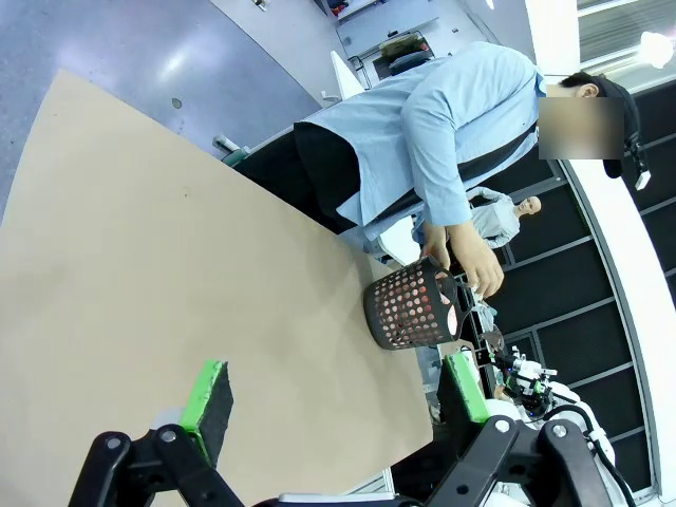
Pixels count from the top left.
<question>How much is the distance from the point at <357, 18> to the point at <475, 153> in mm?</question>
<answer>5270 mm</answer>
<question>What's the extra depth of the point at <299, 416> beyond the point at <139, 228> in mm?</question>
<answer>157 mm</answer>
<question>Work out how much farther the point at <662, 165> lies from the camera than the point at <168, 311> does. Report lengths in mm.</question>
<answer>3095 mm</answer>
